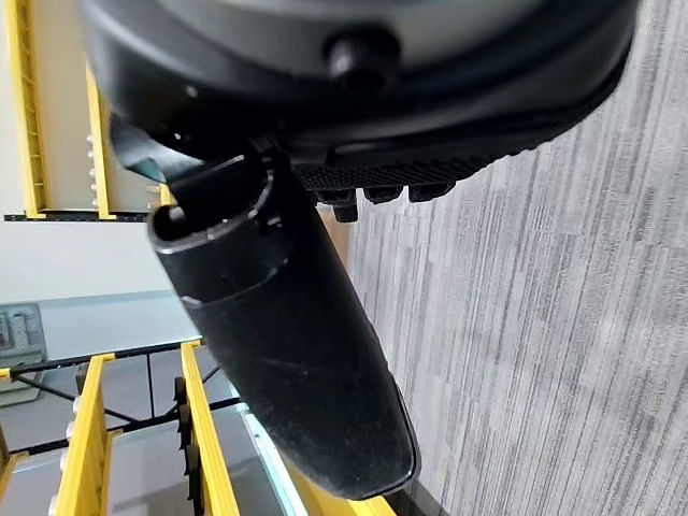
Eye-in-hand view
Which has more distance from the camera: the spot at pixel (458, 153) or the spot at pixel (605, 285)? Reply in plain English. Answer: That's the spot at pixel (605, 285).
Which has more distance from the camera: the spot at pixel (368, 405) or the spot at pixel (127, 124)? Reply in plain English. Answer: That's the spot at pixel (368, 405).
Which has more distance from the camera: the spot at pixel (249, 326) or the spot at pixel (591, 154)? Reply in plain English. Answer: That's the spot at pixel (591, 154).
